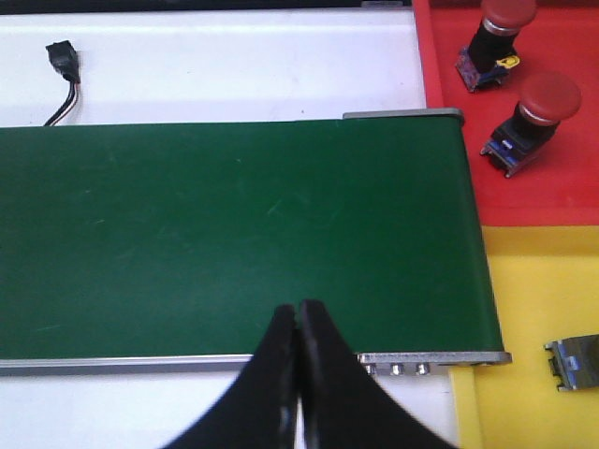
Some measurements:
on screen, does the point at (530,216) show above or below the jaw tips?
above
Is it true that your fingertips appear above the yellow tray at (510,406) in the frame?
yes
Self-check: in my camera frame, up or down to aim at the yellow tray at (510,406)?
down
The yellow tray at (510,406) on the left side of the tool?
no
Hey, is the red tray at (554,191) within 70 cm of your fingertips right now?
yes
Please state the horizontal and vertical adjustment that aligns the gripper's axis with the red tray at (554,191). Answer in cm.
19.2 cm to the right, 3.7 cm down
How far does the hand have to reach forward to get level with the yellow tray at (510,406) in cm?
approx. 13.5 cm
